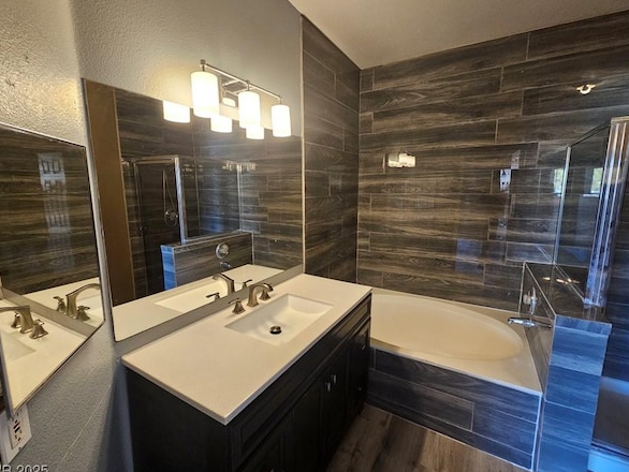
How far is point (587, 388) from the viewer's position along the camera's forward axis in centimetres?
134

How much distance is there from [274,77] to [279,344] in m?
1.50

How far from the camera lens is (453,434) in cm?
173

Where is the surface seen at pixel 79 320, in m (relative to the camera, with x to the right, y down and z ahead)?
(-0.74, 0.26, 0.95)

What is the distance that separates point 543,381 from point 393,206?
5.48 ft

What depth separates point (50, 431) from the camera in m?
0.84

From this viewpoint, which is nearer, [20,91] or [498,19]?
[20,91]

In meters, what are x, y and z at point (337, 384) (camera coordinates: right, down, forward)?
(0.12, 0.76, 1.51)

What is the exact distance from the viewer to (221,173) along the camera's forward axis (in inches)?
62.9

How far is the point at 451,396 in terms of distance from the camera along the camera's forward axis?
1709 millimetres

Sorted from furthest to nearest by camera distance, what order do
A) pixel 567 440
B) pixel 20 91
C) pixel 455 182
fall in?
pixel 455 182, pixel 567 440, pixel 20 91

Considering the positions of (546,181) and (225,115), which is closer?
(225,115)

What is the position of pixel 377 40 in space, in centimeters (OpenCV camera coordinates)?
(48, -150, 217)

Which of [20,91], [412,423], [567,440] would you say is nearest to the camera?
[20,91]

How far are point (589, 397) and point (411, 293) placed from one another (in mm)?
1478

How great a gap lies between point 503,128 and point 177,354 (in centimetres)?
261

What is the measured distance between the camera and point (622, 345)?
1.96 meters

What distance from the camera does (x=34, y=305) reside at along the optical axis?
75 cm

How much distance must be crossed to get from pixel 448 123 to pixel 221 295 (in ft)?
7.26

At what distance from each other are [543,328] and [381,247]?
4.75 feet

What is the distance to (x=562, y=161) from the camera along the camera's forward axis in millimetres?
2033

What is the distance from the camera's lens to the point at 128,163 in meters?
1.13

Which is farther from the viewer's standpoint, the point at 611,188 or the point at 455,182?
the point at 455,182
